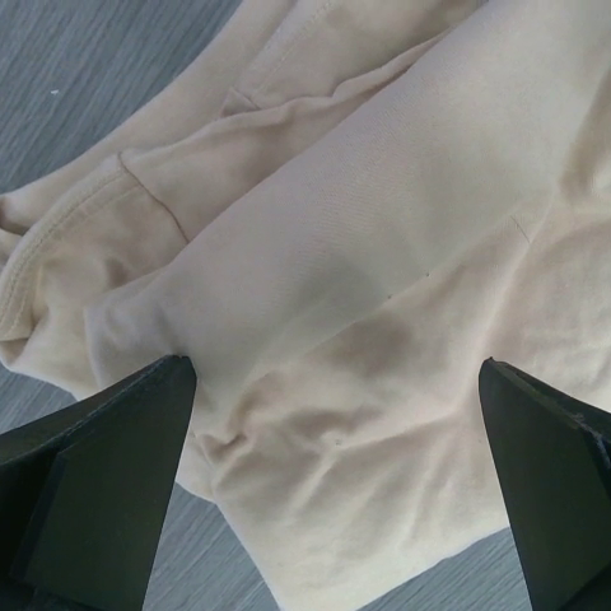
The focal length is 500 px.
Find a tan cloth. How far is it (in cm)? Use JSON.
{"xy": [376, 197], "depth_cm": 13.9}
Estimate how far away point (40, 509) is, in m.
0.07
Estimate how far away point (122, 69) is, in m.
0.19
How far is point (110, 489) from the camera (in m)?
0.10
